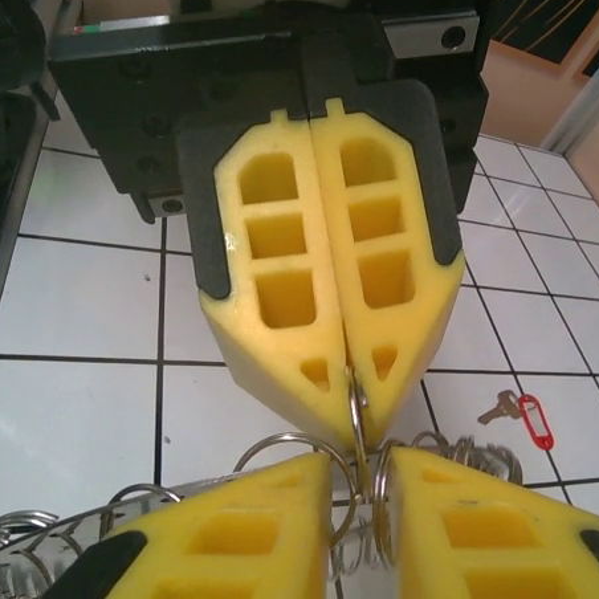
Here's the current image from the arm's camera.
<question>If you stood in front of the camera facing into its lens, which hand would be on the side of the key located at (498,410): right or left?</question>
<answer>Left</answer>
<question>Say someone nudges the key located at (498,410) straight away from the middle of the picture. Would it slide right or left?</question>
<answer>Right</answer>
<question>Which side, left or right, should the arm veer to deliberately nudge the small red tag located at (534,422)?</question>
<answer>Right</answer>
